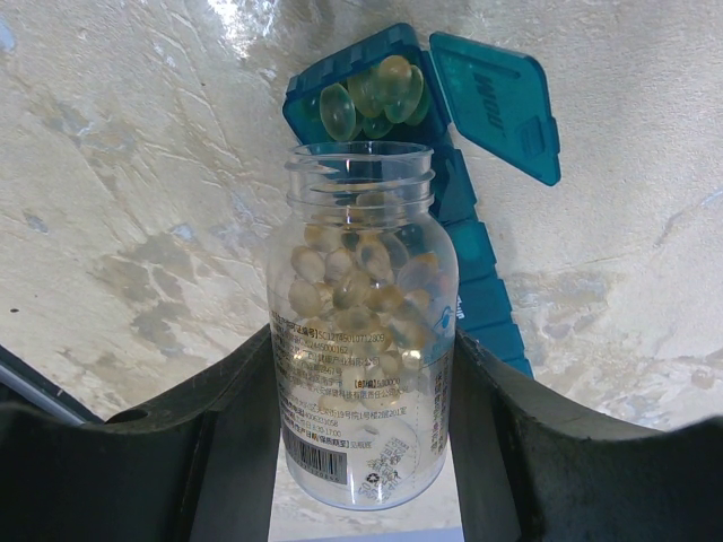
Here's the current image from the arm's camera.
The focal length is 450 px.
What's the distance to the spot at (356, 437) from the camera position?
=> 10.8 centimetres.
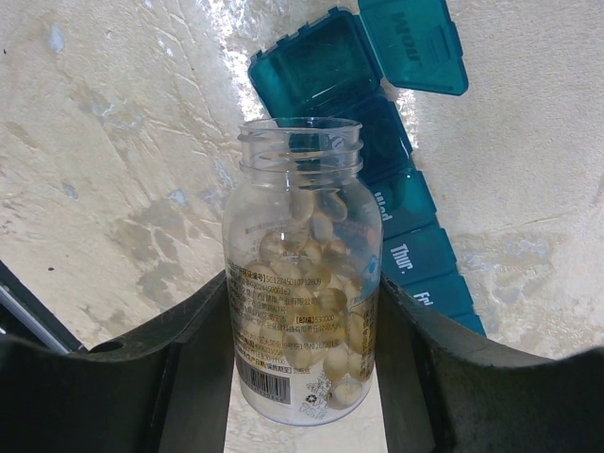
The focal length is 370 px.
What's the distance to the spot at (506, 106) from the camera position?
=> 14.3 centimetres.
